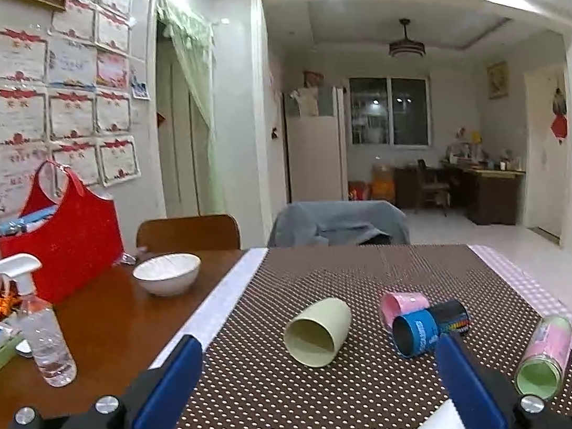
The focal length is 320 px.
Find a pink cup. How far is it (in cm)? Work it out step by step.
Location: (402, 306)
Edge pixels: (382, 312), (419, 293)
Size in the image = sqrt((419 - 382)^2 + (312 - 293)^2) = 42 px
Physical size: about 7.1 cm
Depth = focal length * physical size / size in the image = 320 * 7.1 / 42 = 54.1 cm
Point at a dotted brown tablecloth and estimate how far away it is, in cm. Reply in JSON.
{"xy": [273, 424], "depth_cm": 34.1}
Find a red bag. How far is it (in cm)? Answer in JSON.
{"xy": [68, 240], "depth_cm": 69.6}
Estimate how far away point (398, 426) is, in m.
0.327
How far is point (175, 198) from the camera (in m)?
2.406
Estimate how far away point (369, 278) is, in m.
0.738
